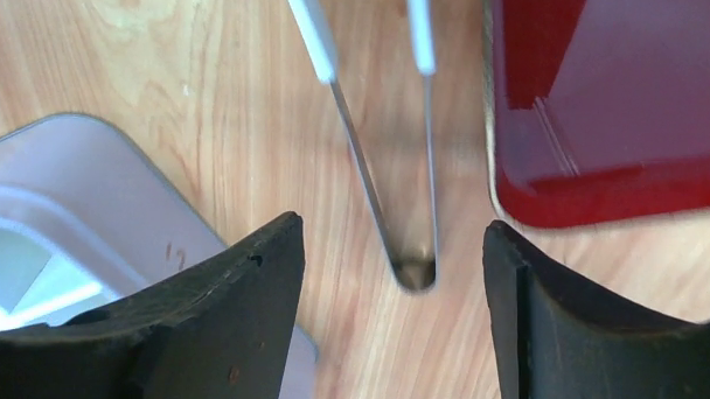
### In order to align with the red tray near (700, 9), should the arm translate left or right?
right

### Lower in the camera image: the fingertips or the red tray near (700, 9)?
the fingertips

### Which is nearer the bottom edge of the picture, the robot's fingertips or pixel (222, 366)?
pixel (222, 366)

